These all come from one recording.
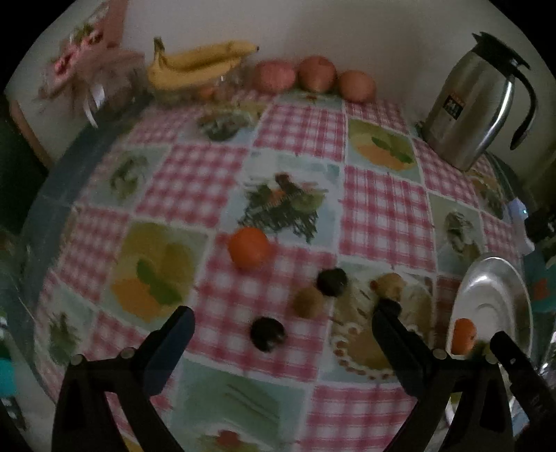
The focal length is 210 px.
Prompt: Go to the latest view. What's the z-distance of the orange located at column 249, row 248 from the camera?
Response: 179 mm

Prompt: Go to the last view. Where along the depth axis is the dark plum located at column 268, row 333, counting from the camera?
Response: 160 mm

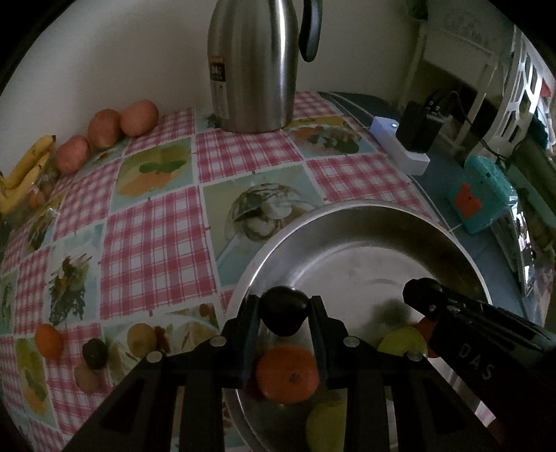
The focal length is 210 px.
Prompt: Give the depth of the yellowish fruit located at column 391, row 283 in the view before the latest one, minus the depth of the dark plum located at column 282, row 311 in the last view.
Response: 65 mm

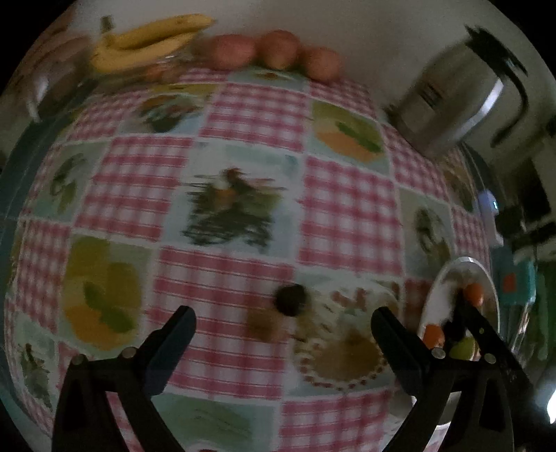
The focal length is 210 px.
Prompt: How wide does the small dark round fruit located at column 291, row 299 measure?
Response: 28 mm

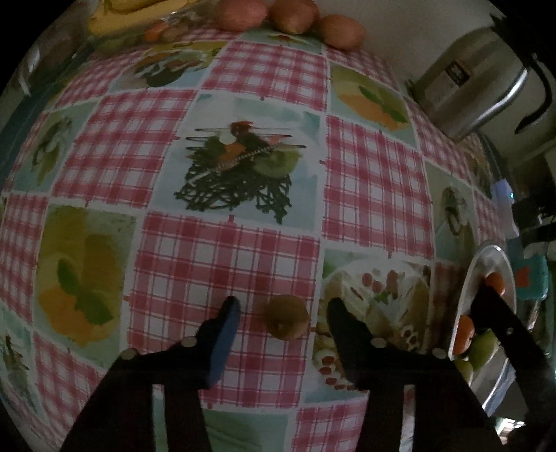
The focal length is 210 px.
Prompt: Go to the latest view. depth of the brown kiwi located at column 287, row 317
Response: 113 mm

